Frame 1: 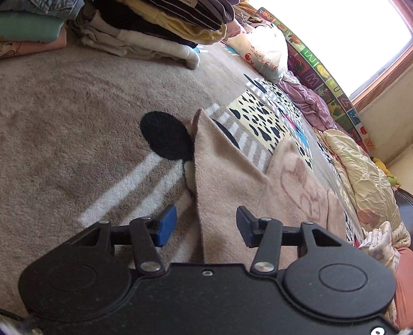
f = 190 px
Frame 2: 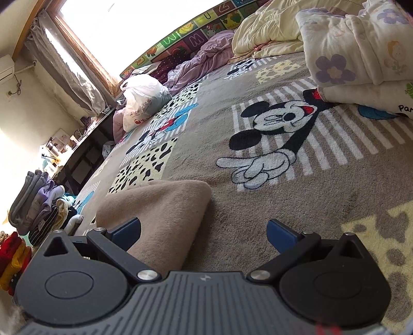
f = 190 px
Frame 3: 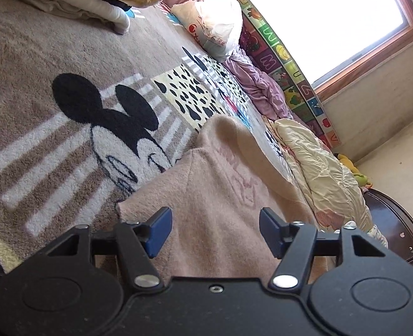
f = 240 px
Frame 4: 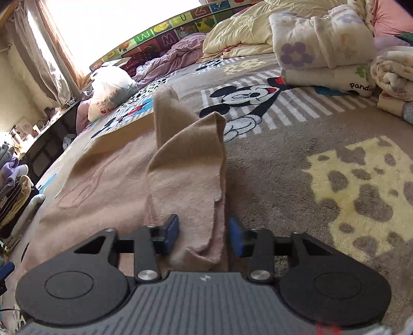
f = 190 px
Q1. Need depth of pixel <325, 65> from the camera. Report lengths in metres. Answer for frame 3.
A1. 1.649 m

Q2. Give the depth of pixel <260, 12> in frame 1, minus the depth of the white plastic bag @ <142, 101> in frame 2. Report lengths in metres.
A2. 0.203 m

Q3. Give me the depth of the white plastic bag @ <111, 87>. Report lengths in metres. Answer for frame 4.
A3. 0.913 m

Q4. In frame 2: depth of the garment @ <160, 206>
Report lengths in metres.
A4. 0.254 m

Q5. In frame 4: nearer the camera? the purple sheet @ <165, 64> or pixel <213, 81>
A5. pixel <213, 81>

